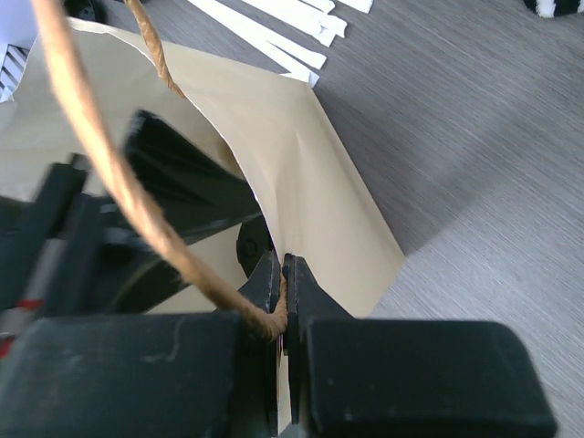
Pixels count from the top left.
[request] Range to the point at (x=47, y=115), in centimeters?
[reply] 22.1 centimeters.
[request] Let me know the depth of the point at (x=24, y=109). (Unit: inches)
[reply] 8.4 inches.
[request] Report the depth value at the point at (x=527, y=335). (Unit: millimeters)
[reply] 330 millimeters.
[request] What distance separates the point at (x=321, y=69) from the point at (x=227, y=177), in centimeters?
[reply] 24.3 centimeters.
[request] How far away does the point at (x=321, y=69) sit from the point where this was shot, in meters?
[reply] 0.382 meters.
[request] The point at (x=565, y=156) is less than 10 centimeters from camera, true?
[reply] No.
